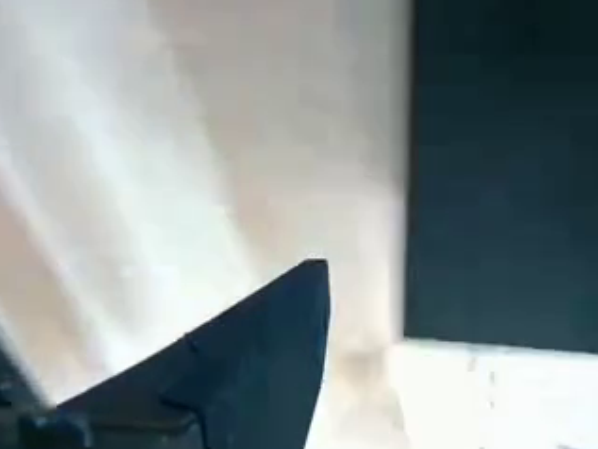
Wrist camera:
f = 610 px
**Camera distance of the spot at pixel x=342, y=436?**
29.4 centimetres.

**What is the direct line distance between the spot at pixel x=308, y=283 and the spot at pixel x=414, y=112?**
10.1 centimetres.

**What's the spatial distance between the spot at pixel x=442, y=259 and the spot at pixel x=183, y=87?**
10.2 centimetres.

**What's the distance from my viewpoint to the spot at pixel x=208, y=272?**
25.0 centimetres.

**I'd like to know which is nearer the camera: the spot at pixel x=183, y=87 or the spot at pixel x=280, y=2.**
The spot at pixel x=280, y=2.

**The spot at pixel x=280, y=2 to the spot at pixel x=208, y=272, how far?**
11.5 centimetres.

